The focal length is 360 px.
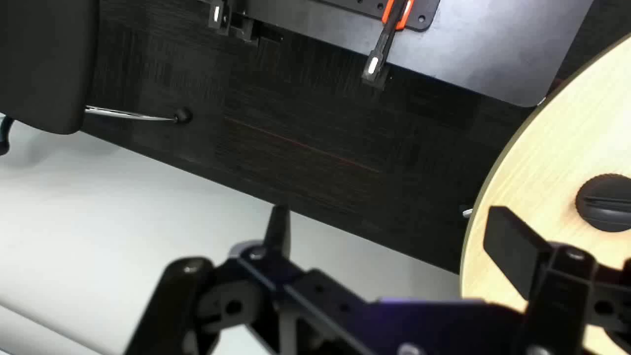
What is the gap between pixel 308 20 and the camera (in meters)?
0.453

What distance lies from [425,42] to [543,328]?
41.4cm

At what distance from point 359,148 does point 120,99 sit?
87.2cm

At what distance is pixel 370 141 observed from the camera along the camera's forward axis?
113.8cm

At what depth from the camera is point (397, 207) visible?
118.1 cm

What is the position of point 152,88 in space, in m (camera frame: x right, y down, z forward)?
(-0.575, -0.317, 1.258)

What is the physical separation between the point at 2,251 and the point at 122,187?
0.370m

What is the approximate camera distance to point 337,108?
113.1 cm

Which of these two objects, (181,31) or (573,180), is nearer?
(573,180)

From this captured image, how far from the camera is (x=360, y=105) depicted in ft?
3.649

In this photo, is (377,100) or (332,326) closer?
(332,326)

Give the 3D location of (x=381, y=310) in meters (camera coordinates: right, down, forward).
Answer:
(0.015, 0.031, 0.085)

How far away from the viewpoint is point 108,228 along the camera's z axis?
91.5 cm

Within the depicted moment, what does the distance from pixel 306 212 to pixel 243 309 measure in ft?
3.764

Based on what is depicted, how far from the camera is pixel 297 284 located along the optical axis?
0.093 metres

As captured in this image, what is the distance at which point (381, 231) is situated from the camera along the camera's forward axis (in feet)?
3.997

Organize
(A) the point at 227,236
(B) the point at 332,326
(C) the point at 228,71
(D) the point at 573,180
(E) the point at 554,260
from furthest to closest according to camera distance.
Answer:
(C) the point at 228,71
(A) the point at 227,236
(D) the point at 573,180
(E) the point at 554,260
(B) the point at 332,326
